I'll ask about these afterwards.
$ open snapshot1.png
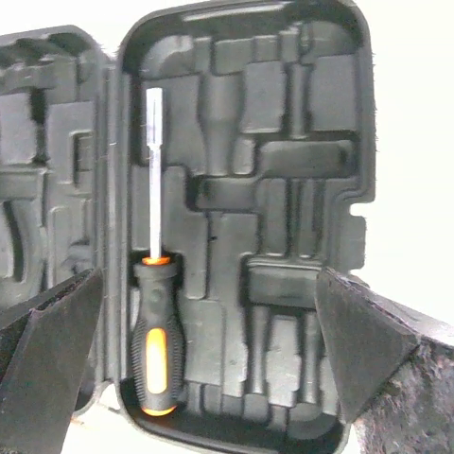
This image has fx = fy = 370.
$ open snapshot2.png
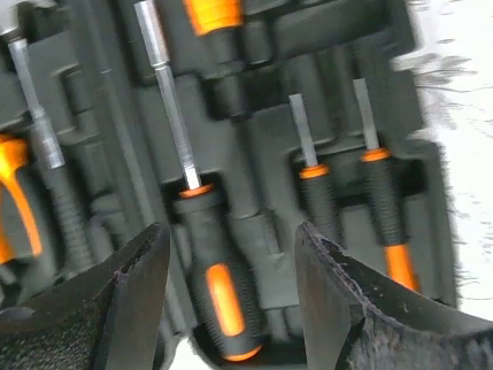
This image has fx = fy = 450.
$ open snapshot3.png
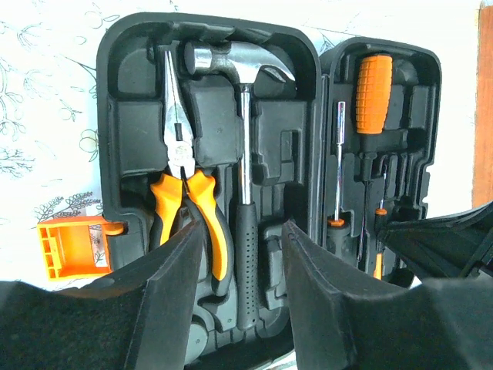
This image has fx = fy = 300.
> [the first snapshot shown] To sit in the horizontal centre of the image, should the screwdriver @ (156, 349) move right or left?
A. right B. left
A
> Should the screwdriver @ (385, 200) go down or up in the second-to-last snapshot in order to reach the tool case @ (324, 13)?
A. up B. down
A
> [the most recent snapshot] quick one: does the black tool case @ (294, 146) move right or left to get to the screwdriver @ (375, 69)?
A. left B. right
B
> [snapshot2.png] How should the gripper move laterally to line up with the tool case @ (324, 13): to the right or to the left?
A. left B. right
B
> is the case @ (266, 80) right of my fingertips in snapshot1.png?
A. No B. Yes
B
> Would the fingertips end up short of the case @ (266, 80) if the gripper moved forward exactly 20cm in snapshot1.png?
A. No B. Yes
A
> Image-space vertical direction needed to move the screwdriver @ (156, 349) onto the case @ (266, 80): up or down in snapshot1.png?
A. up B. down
A
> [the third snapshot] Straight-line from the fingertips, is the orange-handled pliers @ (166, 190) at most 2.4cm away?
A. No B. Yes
A
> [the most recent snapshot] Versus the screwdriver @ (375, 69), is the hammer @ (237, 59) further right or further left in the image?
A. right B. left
B
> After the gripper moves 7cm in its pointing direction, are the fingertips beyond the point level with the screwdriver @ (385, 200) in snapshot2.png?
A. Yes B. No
A
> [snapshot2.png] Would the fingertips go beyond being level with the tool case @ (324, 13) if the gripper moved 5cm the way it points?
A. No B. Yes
A
